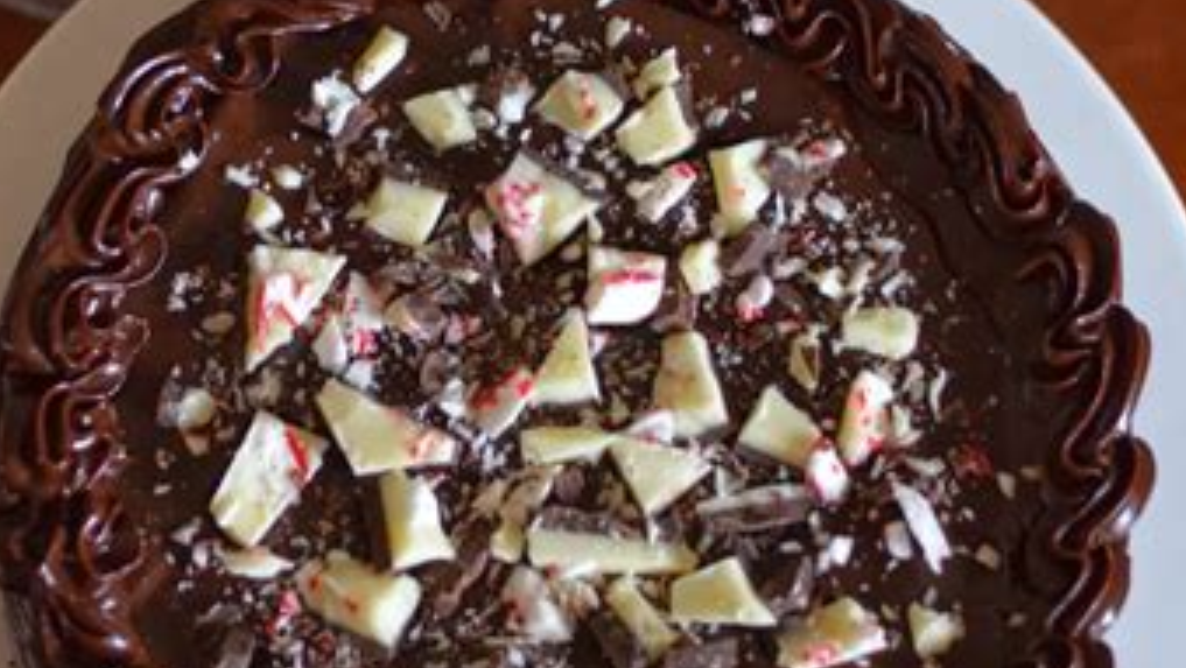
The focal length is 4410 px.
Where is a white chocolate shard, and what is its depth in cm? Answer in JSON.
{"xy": [603, 554], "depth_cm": 82.4}
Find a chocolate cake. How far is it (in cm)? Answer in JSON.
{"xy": [561, 470], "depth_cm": 83.2}
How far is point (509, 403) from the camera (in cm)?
83.1
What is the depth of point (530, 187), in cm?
84.3
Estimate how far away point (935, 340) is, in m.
0.842
